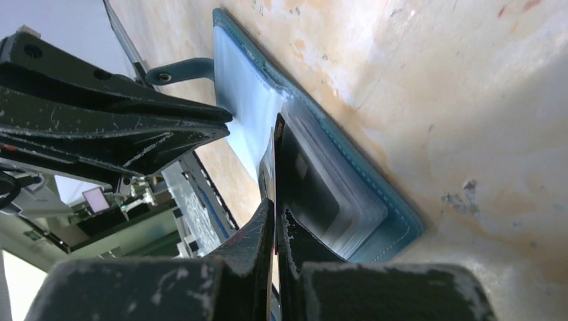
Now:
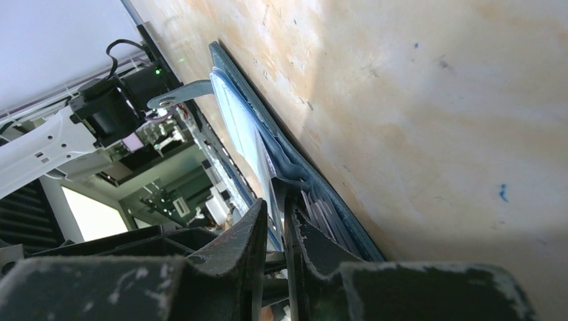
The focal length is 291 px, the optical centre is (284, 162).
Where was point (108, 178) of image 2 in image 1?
[60, 243]
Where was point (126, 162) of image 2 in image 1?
[84, 227]
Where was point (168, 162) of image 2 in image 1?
[132, 228]
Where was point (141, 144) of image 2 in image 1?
[107, 206]
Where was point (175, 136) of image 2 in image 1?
[145, 199]
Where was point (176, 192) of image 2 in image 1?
hidden
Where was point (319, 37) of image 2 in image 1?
out of view
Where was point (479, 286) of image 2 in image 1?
on the gripper
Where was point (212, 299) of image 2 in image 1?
on the gripper
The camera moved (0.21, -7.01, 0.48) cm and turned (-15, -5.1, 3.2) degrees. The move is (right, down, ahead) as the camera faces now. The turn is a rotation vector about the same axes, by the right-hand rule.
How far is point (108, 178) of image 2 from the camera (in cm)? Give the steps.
Match in image 1: (60, 243)
Lens distortion: small
Without the rotation = (60, 243) rotated by (15, 5.1, -3.2) degrees = (109, 173)
Parallax in y = 173 − 178 = -5 px, too small to triangulate
Estimated depth ≈ 519.9 cm
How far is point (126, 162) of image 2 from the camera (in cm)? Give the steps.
Match in image 1: (84, 227)
Lens distortion: small
Without the rotation = (84, 227) rotated by (15, 5.1, -3.2) degrees = (126, 158)
Parallax in y = 158 − 162 = -4 px, too small to triangulate
Estimated depth ≈ 521.6 cm
